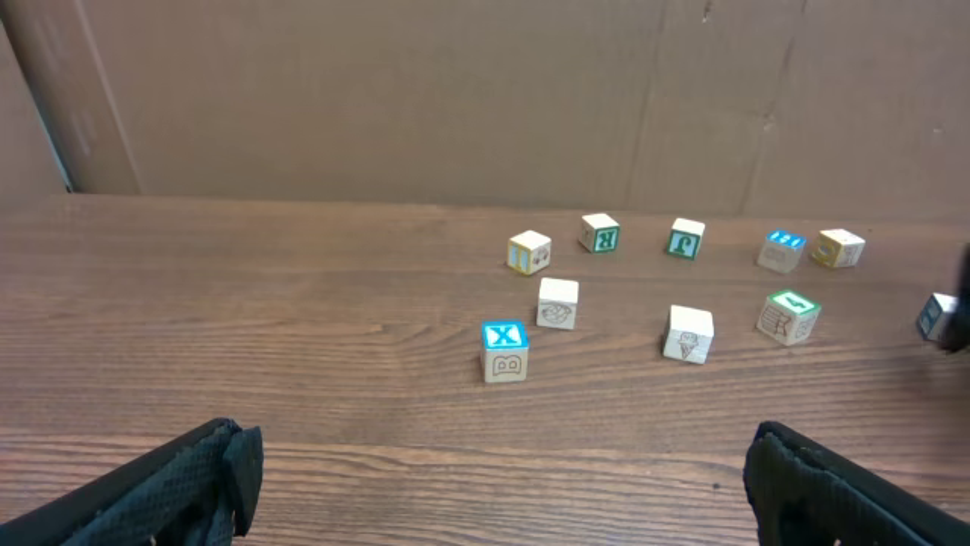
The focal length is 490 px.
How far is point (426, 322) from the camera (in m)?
0.407
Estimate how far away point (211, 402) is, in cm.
32.3
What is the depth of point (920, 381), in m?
0.359
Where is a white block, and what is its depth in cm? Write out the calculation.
Location: (556, 290)
Opposite edges: (555, 326), (560, 279)
Span in pixels = √((560 − 555)² + (326 − 279)²) = 47 px
Actual span ≈ 3.8 cm
Distance from the camera = focal length × actual span ÷ span in pixels = 490 × 3.8 ÷ 47 = 39.6 cm
